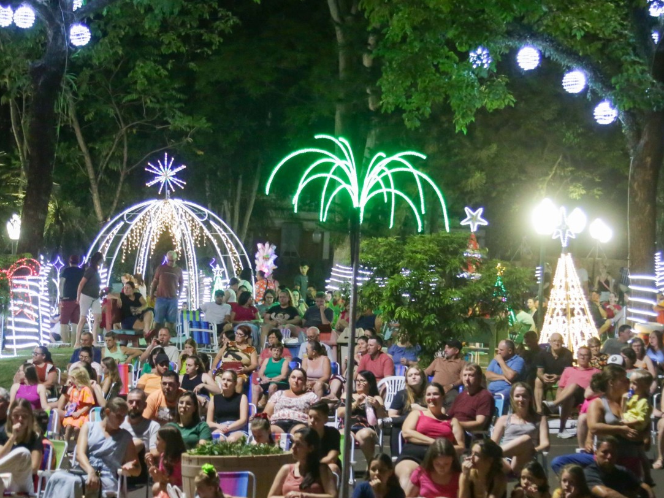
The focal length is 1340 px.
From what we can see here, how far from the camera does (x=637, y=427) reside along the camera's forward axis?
11.7 meters

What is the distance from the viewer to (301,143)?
134 feet

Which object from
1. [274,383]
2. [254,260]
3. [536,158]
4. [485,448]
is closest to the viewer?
[485,448]

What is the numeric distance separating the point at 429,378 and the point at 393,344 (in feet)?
11.2

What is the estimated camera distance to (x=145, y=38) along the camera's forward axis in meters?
40.3

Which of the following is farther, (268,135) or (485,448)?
(268,135)

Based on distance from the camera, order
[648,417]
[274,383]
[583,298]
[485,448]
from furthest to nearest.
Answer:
[583,298]
[274,383]
[648,417]
[485,448]

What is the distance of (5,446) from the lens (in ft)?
38.1

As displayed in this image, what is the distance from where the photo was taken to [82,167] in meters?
44.6

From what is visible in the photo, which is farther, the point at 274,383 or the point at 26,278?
the point at 26,278

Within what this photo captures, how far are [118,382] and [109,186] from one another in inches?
1161

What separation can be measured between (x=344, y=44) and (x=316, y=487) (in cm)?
2241

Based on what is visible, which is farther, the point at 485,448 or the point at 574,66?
the point at 574,66

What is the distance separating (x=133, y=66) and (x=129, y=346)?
20.7 metres

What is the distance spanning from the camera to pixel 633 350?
1711 cm

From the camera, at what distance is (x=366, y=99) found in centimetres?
3249

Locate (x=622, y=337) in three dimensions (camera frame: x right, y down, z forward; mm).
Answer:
(4071, 1244, 18774)

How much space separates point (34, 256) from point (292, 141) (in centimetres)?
1824

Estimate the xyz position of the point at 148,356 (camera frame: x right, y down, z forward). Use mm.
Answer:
(-2500, 1459, 18414)

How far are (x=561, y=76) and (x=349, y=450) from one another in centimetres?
2886

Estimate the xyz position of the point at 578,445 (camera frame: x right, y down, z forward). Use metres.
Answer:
(2.65, 2.11, 14.39)

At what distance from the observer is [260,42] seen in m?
38.5

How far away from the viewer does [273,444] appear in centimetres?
1200
